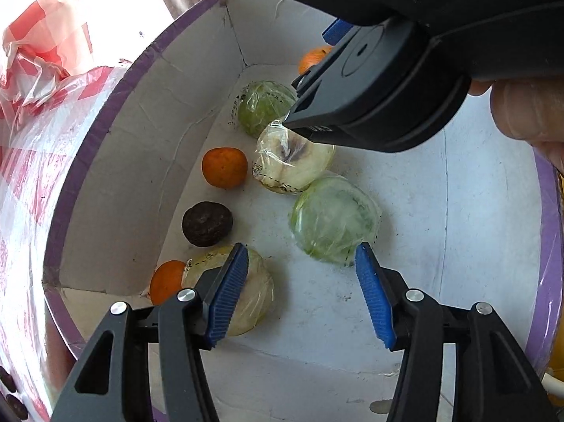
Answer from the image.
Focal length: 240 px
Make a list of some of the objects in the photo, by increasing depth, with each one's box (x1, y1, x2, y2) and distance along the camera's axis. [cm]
pale wrapped round vegetable: [182, 245, 274, 336]; 14.8 cm
pale wrapped round vegetable: [289, 175, 381, 266]; 15.1 cm
dark brown round fruit: [182, 201, 233, 247]; 16.8 cm
pale wrapped round vegetable: [237, 80, 296, 139]; 20.1 cm

